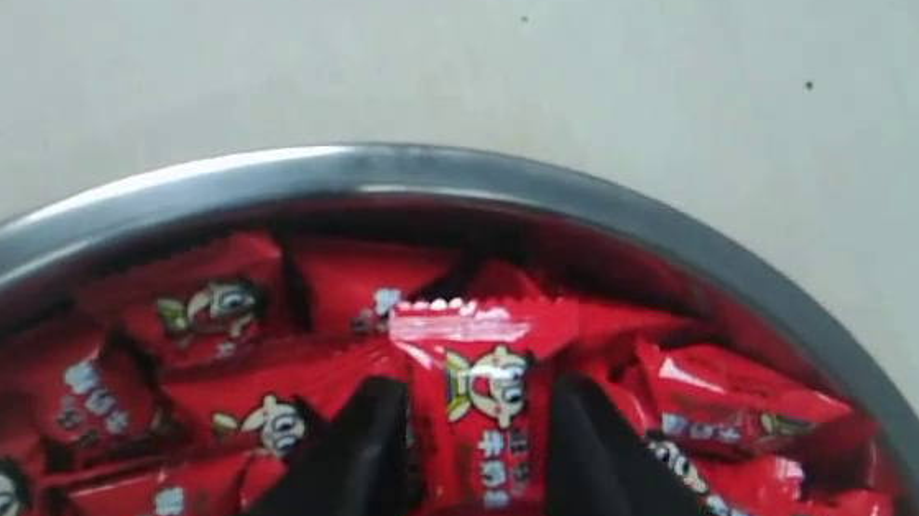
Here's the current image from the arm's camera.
Q: Estimate how far from the lens the steel bowl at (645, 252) is. I need it in m. Return JSON.
A: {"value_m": 0.132}
Q: Am I to the right of the steel bowl, meaning I should slide left? Return JSON.
A: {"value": false}
